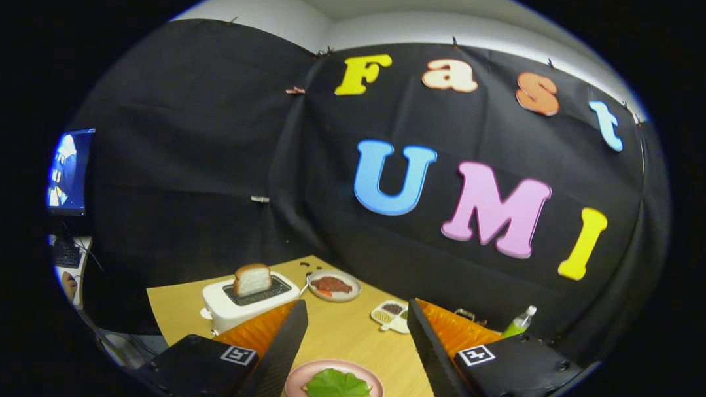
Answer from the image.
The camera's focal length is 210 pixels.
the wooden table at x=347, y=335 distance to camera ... 474mm
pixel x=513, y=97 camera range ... 552mm
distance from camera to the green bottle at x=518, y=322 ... 356mm
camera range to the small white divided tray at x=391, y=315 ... 579mm
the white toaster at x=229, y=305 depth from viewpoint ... 314mm
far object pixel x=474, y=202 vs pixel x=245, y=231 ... pixel x=245, y=231
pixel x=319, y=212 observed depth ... 1016mm
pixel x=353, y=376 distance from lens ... 302mm
